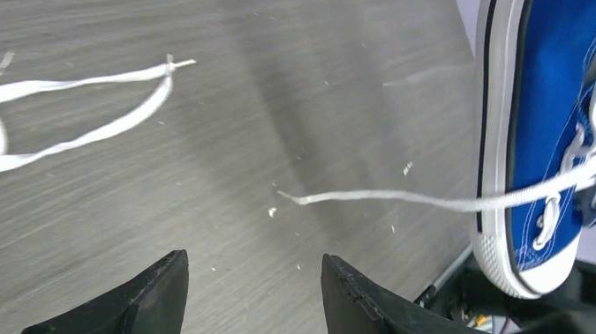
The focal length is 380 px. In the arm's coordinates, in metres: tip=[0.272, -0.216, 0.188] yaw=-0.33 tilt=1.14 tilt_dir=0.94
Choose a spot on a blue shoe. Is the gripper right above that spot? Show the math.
Blue shoe: at (546, 40)
Where the gripper would land: (131, 268)
Error right in the image ~ 0.154 m
Error up in the image ~ 0.119 m
Image right, in the arm's axes = (cos(yaw), sin(yaw)) = (cos(-0.33), sin(-0.33)) = (0.946, -0.324)
Image up, in the arm's axes = (-sin(yaw), cos(yaw)) = (0.324, 0.946)
Move = error right * image right + error up * image up = 0.154 * (0.946, -0.324) + 0.119 * (0.324, 0.946) = (0.184, 0.063) m
New position = tip + move = (0.272, -0.216) + (0.184, 0.063) = (0.456, -0.153) m
Length of the move = sqrt(0.184**2 + 0.063**2) = 0.194 m
Lined up (within 0.02 m)? 0.194 >= 0.02, so no
